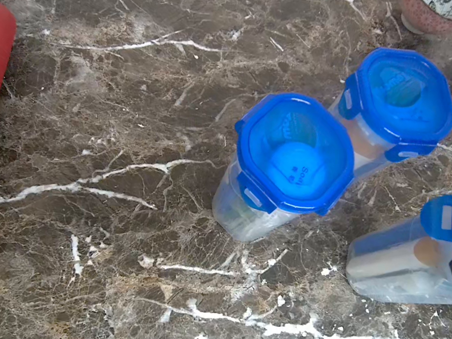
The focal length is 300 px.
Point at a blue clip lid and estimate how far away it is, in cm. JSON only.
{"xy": [293, 142], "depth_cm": 21.4}
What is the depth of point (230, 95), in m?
0.393
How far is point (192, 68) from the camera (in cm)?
39.6
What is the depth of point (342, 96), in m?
0.257
